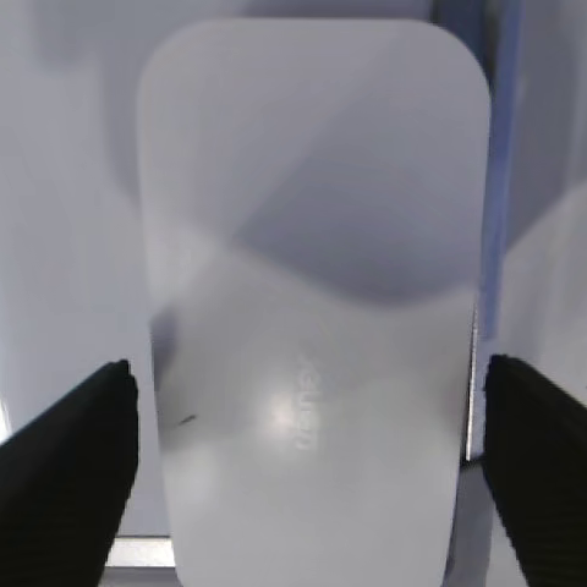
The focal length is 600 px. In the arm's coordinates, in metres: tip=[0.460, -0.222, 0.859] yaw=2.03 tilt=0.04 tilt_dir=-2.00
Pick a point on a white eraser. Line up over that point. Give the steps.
White eraser: pixel (312, 283)
Where the gripper would land: (307, 396)
Offset right in the picture ≈ 0.001 m
Offset up in the picture ≈ 0.025 m
Picture right, in the arm's axes = (cos(yaw), sin(yaw)) = (cos(2.03), sin(2.03)) = (-0.443, 0.896)
Picture up, in the arm's axes = (-sin(yaw), cos(yaw)) = (-0.896, -0.443)
Move = offset right * picture right + offset up * picture up = 0.001 * (-0.443, 0.896) + 0.025 * (-0.896, -0.443) = (-0.023, -0.010) m
New position = tip + move = (0.460, -0.222) + (-0.023, -0.010) = (0.437, -0.232) m
Distance to move = sqrt((-0.023)^2 + (-0.010)^2) = 0.025 m
Already lined up (within 0.02 m)? 0.025 >= 0.02, so no
